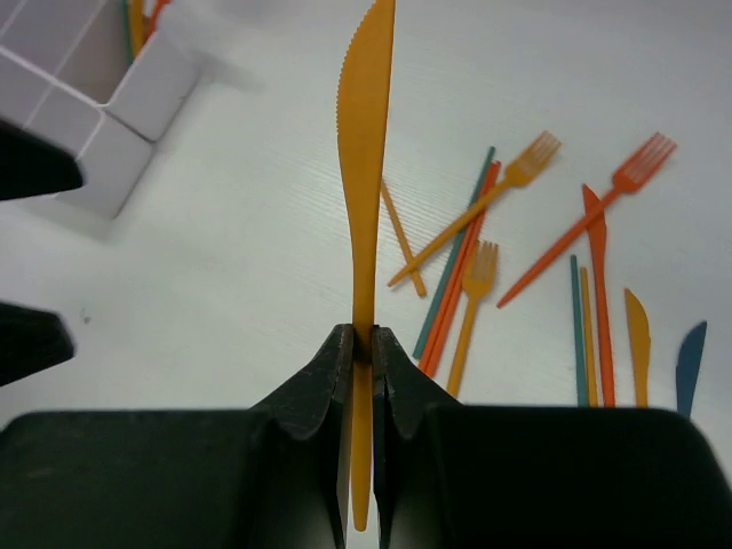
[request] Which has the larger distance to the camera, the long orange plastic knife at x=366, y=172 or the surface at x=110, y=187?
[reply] Looks like the surface at x=110, y=187.
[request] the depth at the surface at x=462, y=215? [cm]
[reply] Its depth is about 36.4 centimetres.
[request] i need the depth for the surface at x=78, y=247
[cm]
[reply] Estimated at 46.7 centimetres.
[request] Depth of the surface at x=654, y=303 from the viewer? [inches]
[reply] It's 12.8 inches away.
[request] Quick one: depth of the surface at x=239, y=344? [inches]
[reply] Maybe 15.7 inches.
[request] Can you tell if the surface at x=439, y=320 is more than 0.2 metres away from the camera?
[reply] Yep
